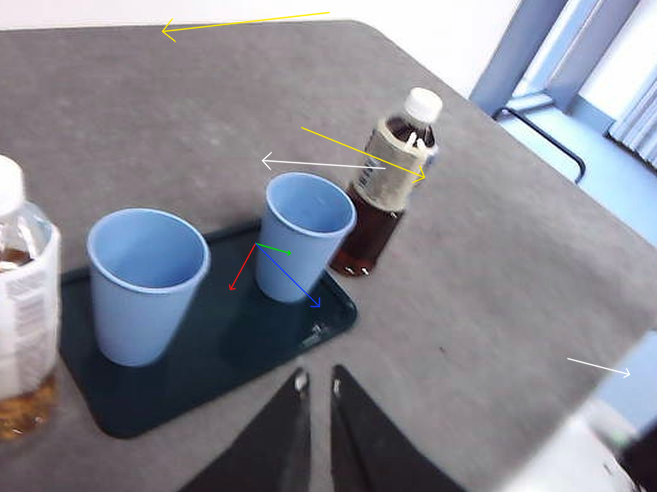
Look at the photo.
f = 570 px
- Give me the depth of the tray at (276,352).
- The camera is 20.6 inches from the tray at (276,352).
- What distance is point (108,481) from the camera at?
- Somewhere near 15.7 inches.
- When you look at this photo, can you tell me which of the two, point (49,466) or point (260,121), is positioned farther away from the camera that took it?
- Point (260,121) sits farther back.
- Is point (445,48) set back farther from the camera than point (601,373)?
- yes
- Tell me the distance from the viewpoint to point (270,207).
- It's about 19.5 inches away.
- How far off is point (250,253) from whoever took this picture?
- The depth is 23.8 inches.
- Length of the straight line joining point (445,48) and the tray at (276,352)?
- About 52.6 inches apart.
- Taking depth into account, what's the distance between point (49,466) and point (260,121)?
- ~20.9 inches
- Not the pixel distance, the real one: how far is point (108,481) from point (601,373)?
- 21.1 inches
